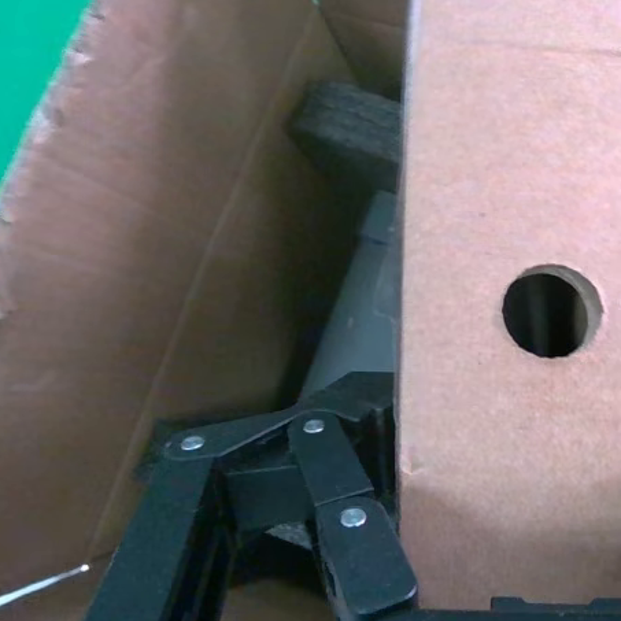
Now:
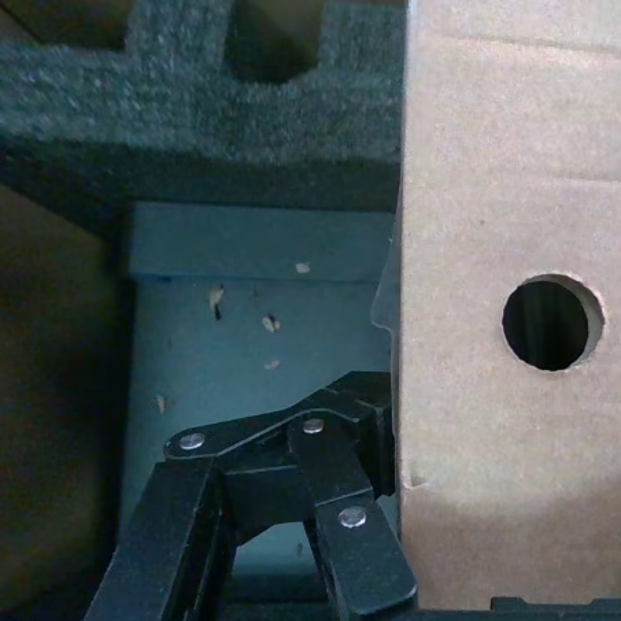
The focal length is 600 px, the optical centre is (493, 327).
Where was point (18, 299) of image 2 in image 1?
[295, 227]
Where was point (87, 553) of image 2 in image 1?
[271, 398]
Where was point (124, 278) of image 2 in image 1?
[355, 233]
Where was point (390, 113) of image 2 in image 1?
hidden
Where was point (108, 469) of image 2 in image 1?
[302, 351]
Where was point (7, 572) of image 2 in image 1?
[234, 389]
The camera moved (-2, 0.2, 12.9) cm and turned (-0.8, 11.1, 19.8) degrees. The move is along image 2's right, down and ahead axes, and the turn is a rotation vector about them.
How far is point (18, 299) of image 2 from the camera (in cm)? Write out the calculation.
Match in image 1: (295, 227)
Lens distortion: too large to triangulate
Depth ~ 29.8 cm
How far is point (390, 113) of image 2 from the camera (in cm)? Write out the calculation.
Match in image 1: hidden, so can't triangulate
Depth ~ 27.2 cm
